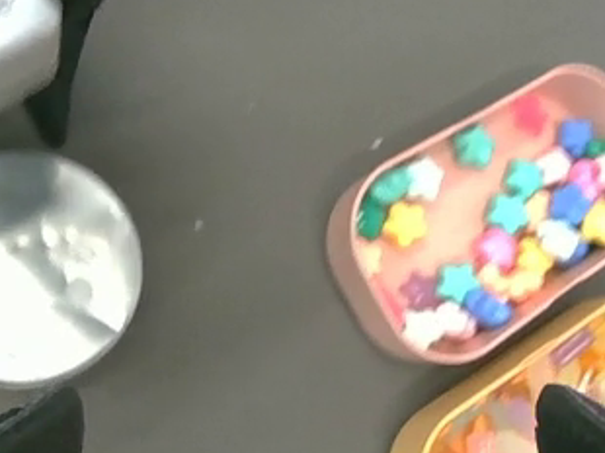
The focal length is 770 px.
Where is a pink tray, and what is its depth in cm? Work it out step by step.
Location: (572, 90)
Opposite edges: (447, 129), (548, 305)
Apparent span = √((548 - 447)² + (305 - 129)²) = 203 px
Physical span ≈ 10.9 cm
Distance = focal length × physical span / apparent span = 770 × 10.9 / 203 = 41.3 cm
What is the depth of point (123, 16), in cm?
36.2
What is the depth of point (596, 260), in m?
0.402
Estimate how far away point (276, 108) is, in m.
0.386
